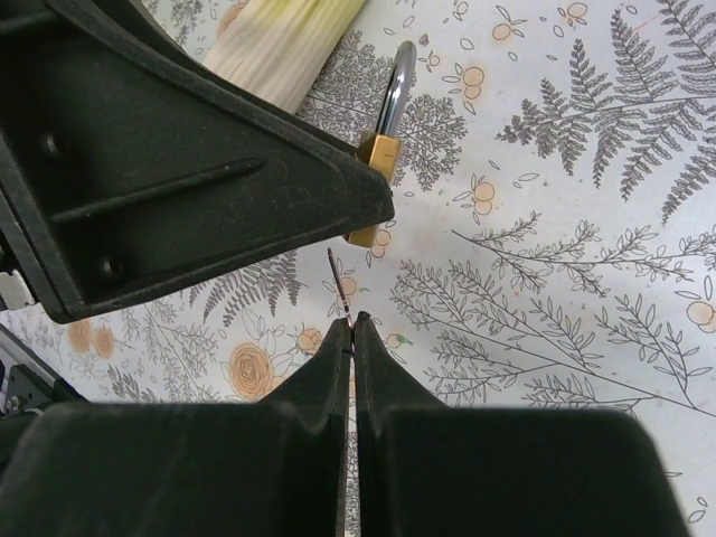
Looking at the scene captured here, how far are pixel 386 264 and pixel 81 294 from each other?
0.557 ft

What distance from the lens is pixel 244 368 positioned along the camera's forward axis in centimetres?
30.3

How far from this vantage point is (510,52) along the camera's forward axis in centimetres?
21.5

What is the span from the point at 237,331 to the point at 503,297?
0.18 meters

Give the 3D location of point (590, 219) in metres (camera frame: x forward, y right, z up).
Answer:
(0.198, 0.105, 0.024)

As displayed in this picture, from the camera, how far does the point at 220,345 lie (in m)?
0.32

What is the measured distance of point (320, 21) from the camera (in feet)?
0.80

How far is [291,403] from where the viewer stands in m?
0.08

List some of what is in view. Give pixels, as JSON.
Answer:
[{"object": "key", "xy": [339, 285]}]

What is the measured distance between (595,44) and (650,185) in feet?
0.23

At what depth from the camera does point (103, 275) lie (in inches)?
4.15

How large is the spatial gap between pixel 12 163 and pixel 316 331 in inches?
7.78

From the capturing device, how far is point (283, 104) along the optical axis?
0.26 metres

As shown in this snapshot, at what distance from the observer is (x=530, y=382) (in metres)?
0.21

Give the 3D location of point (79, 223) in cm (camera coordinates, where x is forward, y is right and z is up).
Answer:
(10.1, -6.5, 1.2)

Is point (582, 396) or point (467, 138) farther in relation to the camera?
point (467, 138)

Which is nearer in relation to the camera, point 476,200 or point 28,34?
point 28,34

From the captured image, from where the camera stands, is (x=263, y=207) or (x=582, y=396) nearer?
(x=263, y=207)
